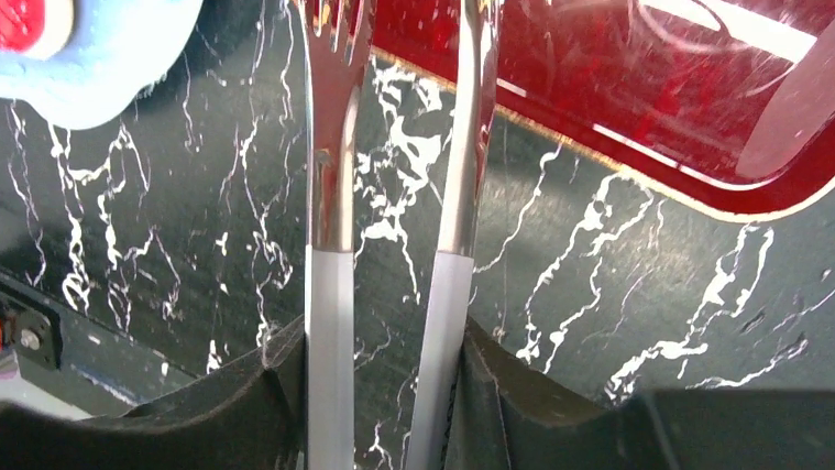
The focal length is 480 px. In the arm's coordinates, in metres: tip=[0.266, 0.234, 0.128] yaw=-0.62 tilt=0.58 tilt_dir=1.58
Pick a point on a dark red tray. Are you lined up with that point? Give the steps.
Dark red tray: pixel (711, 90)
Going straight down, the gripper lands at: (383, 322)
Gap right in the image ≈ 0.097 m
Gap up in the image ≈ 0.064 m
Image right, in the arm's axes = (cos(yaw), sin(yaw)) = (cos(-0.62), sin(-0.62)) = (0.814, -0.581)
Image up, in the arm's axes = (-sin(yaw), cos(yaw)) = (0.581, 0.814)
Move = gap right · image right + gap up · image up = 0.097 · (0.814, -0.581) + 0.064 · (0.581, 0.814) = (0.116, -0.004) m
Target = tip + move = (0.266, 0.234) + (0.116, -0.004) = (0.382, 0.230) m
Distance to move = √(0.116² + (-0.004)²) = 0.116 m
Lined up (within 0.02 m)? 0.116 ≥ 0.02, so no
